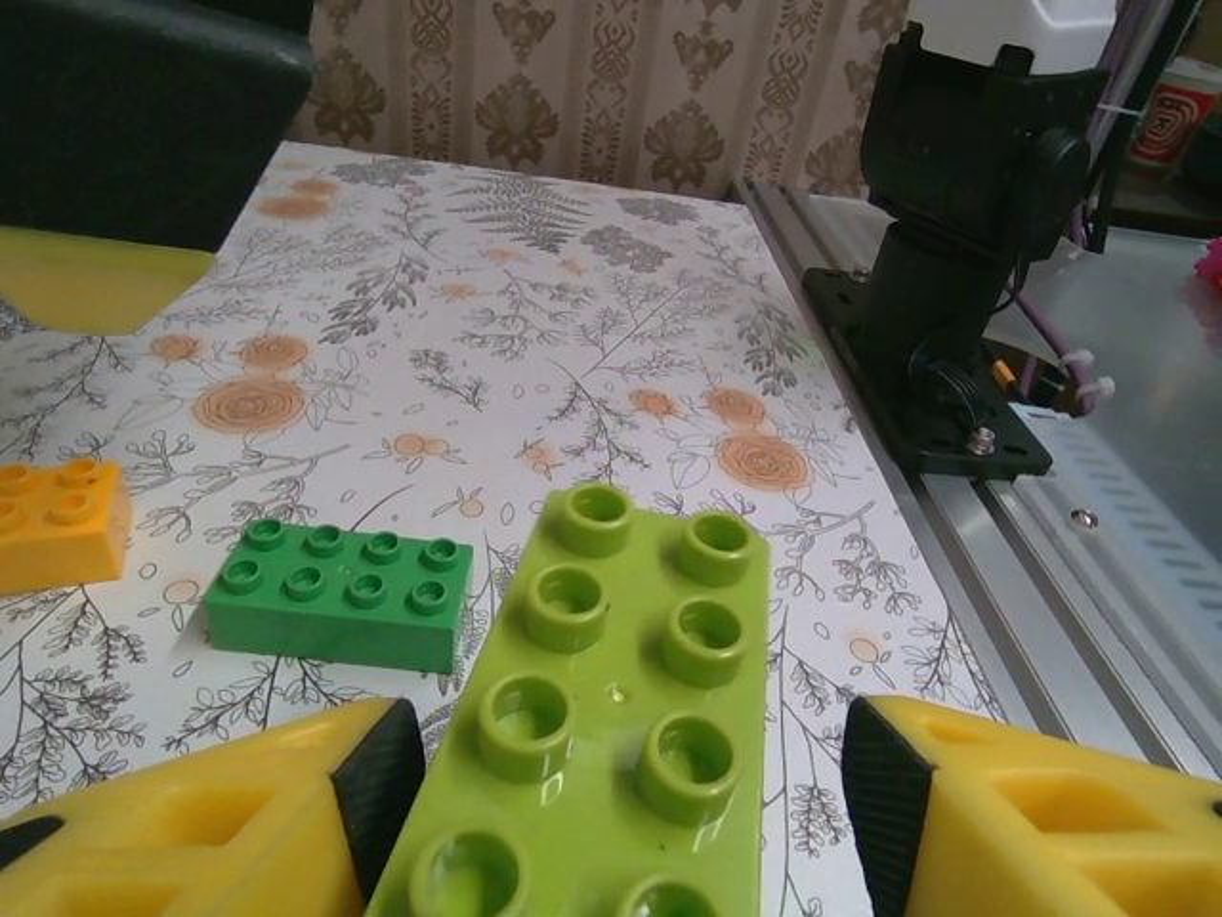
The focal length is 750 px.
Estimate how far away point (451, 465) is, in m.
0.273
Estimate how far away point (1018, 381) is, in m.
0.403
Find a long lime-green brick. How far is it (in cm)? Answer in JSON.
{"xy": [611, 707], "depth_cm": 7.7}
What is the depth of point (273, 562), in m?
0.198
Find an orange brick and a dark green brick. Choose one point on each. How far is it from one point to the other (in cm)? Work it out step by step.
Orange brick: pixel (58, 520), depth ≈ 19.7 cm
Dark green brick: pixel (340, 597), depth ≈ 19.3 cm
Offset in the image plane ≈ 8.0 cm
Depth offset = 19.7 − 19.3 = 0.4 cm
Straight-line distance = √(offset in the image plane² + depth offset²) = √(8.0² + 0.4²) = 8.0 cm
